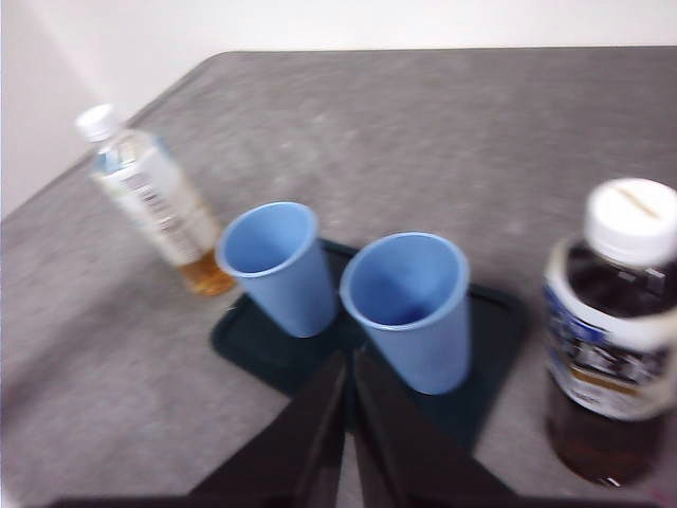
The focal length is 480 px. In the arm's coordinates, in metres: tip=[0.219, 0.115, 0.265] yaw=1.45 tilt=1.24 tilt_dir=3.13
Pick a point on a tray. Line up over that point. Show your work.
Tray: pixel (248, 339)
Going straight down, the gripper lands: below the image
Error right in the image ≈ -0.170 m
Error up in the image ≈ 0.216 m
Image right, in the arm's axes = (cos(yaw), sin(yaw)) = (cos(1.45), sin(1.45)) = (0.121, 0.993)
Image up, in the arm's axes = (-sin(yaw), cos(yaw)) = (-0.993, 0.121)
Move = error right * image right + error up * image up = -0.170 * (0.121, 0.993) + 0.216 * (-0.993, 0.121) = (-0.235, -0.143) m
Target = tip + move = (0.219, 0.115) + (-0.235, -0.143) = (-0.016, -0.028) m
Length of the move = sqrt((-0.235)^2 + (-0.143)^2) = 0.275 m
Lined up already (within 0.02 m)? 0.275 >= 0.02, so no
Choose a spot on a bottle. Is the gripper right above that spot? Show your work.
Bottle: pixel (134, 171)
Going straight down, the gripper lands: below the image
Error right in the image ≈ -0.201 m
Error up in the image ≈ 0.269 m
Image right, in the arm's axes = (cos(yaw), sin(yaw)) = (cos(1.45), sin(1.45)) = (0.121, 0.993)
Image up, in the arm's axes = (-sin(yaw), cos(yaw)) = (-0.993, 0.121)
Move = error right * image right + error up * image up = -0.201 * (0.121, 0.993) + 0.269 * (-0.993, 0.121) = (-0.291, -0.167) m
Target = tip + move = (0.219, 0.115) + (-0.291, -0.167) = (-0.072, -0.052) m
Length of the move = sqrt((-0.291)^2 + (-0.167)^2) = 0.336 m
Lined up (within 0.02 m)? 0.336 >= 0.02, so no
